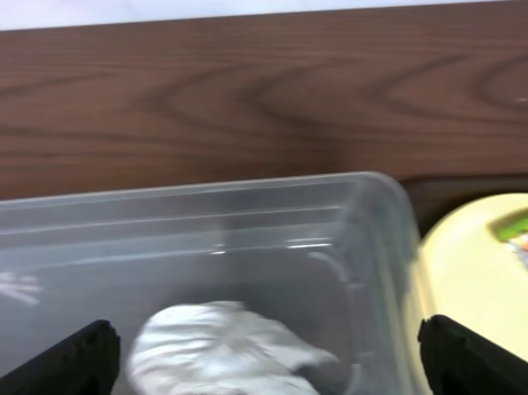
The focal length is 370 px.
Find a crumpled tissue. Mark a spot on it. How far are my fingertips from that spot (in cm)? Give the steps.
Where the fingertips would meet: at (262, 338), depth ≈ 9.5 cm
Crumpled tissue: at (223, 355), depth ≈ 22.5 cm
Forward = object depth - fingertip depth = 22.5 - 9.5 = 13.0 cm
Right of the fingertips ≈ -2.5 cm
Down from the fingertips ≈ 5.6 cm
Straight-line distance = sqrt(forward^2 + right^2 + down^2) = sqrt(13.0^2 + (-2.5)^2 + 5.6^2) = 14.4 cm
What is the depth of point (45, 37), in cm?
36.9
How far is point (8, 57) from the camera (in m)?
0.361
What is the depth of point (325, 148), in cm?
31.4
